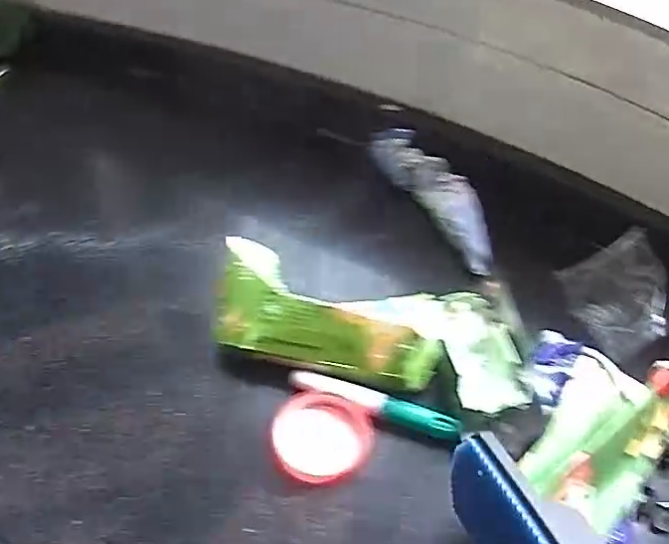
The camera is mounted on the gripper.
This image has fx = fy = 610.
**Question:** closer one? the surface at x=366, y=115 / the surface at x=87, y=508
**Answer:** The surface at x=87, y=508, it seems.

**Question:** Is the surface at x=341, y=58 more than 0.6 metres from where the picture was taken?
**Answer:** no

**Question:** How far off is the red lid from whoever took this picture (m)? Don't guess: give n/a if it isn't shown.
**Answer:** Approximately 0.335 metres.

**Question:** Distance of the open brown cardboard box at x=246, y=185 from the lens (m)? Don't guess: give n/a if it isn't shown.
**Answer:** n/a

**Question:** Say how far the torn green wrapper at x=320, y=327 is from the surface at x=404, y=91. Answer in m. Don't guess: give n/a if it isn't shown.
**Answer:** 0.217 metres or so.

